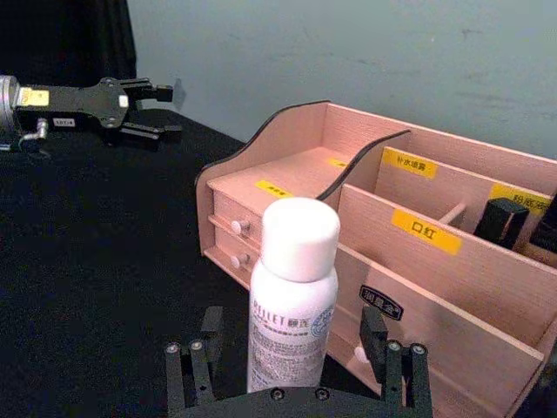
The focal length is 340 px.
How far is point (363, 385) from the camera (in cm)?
24.1
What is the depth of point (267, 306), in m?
0.161
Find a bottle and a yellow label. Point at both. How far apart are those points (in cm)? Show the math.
Bottle: at (294, 282), depth ≈ 15.4 cm
Yellow label: at (416, 226), depth ≈ 24.6 cm
Offset across the image ≈ 9.5 cm
Depth offset = 24.6 − 15.4 = 9.2 cm
Distance = √(offset across the image² + depth offset²) = √(9.5² + 9.2²) = 13.2 cm
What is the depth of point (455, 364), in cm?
19.3
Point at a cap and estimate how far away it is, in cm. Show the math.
Position in the image: (300, 225)
Edges: (299, 281), (301, 198)
Apparent span = √((301 − 299)² + (281 − 198)²) = 83 px
Physical span ≈ 3.9 cm
Depth = focal length × physical span ÷ apparent span = 340 × 3.9 ÷ 83 = 16.0 cm
